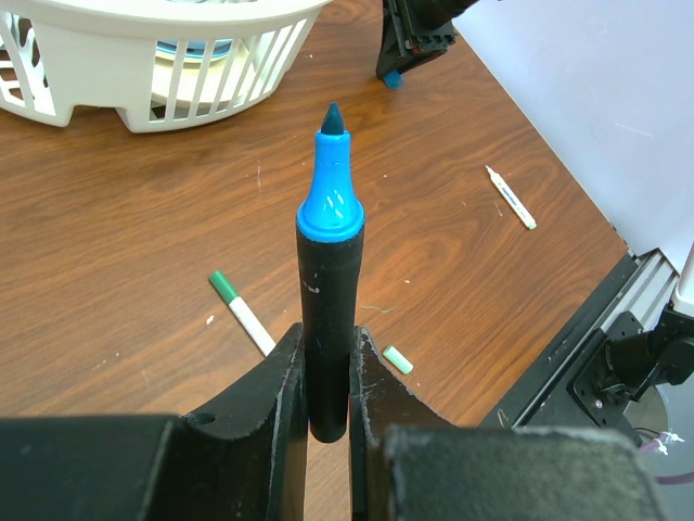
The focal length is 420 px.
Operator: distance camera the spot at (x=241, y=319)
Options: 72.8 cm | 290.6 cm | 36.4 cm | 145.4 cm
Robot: 36.4 cm
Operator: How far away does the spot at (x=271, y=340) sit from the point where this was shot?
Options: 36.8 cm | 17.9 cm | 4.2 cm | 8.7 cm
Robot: 36.8 cm
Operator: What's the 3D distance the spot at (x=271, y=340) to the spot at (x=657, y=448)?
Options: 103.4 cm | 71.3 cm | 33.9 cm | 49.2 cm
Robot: 49.2 cm
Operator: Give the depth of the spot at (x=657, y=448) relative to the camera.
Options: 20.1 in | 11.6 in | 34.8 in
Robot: 20.1 in
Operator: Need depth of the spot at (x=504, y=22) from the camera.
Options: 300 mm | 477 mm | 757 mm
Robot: 757 mm
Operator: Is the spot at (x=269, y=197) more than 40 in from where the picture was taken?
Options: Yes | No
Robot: No
